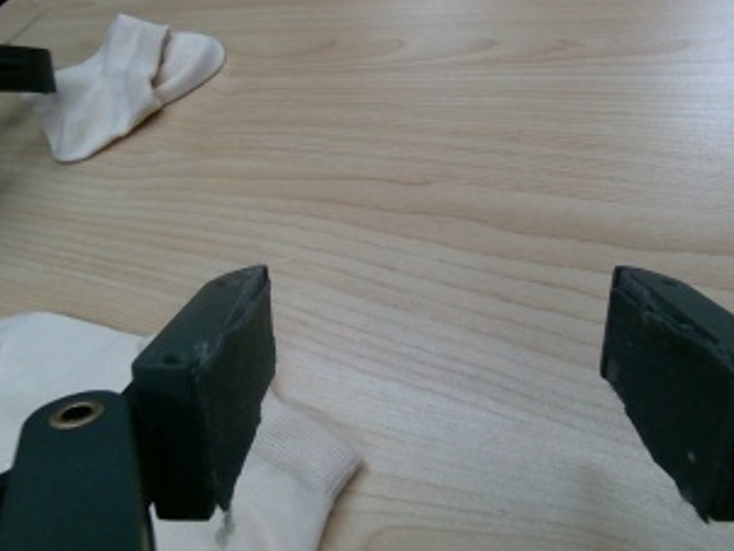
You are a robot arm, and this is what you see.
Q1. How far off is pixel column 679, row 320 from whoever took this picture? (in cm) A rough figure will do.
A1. The camera is 8 centimeters from pixel column 679, row 320.

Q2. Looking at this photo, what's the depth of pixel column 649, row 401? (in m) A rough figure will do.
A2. Maybe 0.08 meters.

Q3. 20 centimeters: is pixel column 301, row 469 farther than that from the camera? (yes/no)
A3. no

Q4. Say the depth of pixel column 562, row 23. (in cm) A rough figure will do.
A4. 25 centimeters from the camera.

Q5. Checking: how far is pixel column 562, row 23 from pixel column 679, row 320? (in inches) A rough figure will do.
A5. I'd say 9 inches.

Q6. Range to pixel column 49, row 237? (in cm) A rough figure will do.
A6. I'd estimate 27 centimeters.

